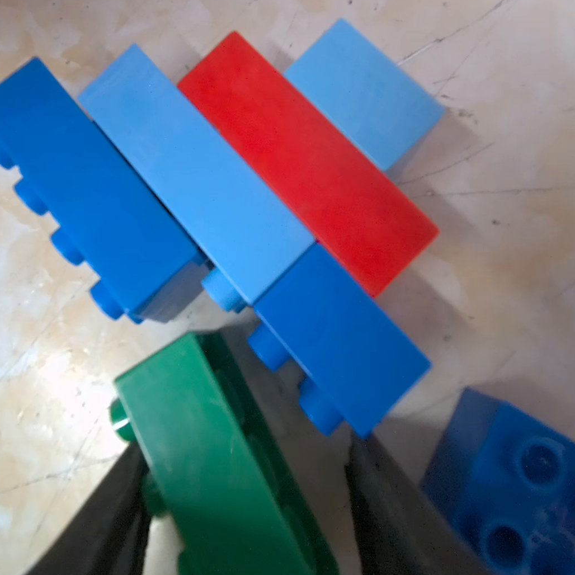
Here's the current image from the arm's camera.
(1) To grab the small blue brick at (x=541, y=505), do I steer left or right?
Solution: right
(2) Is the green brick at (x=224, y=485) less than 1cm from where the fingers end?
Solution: No.
